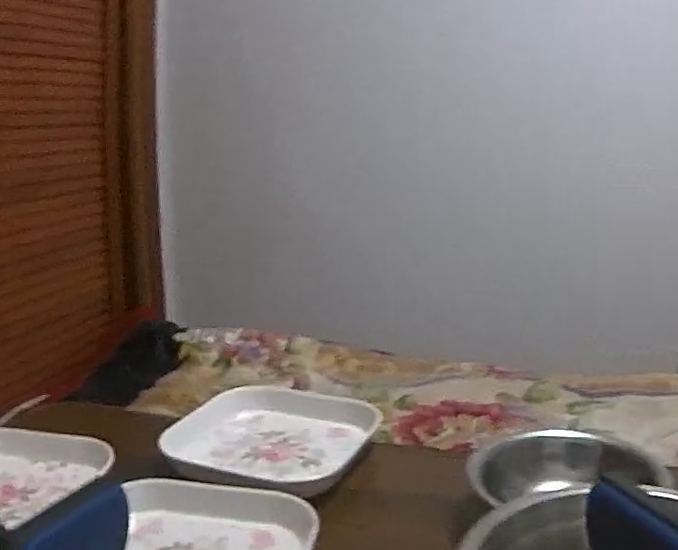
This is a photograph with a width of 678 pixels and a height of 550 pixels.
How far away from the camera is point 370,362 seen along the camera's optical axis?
4.749 feet

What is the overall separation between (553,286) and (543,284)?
0.033m

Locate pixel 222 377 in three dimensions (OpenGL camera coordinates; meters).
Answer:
(-0.219, -0.190, -1.282)

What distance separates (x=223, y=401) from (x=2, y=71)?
76.2 centimetres

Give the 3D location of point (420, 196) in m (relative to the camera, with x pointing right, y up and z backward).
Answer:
(0.250, 0.241, -2.123)

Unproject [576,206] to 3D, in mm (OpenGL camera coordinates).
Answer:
(707, 211, -1988)

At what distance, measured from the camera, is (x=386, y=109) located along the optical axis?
6.899 feet

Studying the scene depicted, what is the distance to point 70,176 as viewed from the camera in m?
1.184

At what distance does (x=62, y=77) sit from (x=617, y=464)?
1.085 metres

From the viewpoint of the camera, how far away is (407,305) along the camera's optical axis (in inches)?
86.45

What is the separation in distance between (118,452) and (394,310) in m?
1.747

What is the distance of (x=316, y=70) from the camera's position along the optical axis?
2.144 meters

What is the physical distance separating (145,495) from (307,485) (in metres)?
0.105

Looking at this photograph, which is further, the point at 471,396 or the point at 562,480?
the point at 471,396

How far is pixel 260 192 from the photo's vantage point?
227.1 centimetres

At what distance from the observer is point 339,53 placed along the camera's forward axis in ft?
6.929

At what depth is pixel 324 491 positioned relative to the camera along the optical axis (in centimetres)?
44.5

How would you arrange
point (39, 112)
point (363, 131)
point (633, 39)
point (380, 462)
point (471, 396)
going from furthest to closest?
point (363, 131), point (633, 39), point (471, 396), point (39, 112), point (380, 462)

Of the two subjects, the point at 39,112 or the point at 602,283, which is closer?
the point at 39,112

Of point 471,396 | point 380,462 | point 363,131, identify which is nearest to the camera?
point 380,462

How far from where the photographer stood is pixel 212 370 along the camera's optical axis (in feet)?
4.250

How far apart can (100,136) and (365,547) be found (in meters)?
1.079

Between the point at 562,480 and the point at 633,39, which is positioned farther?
the point at 633,39
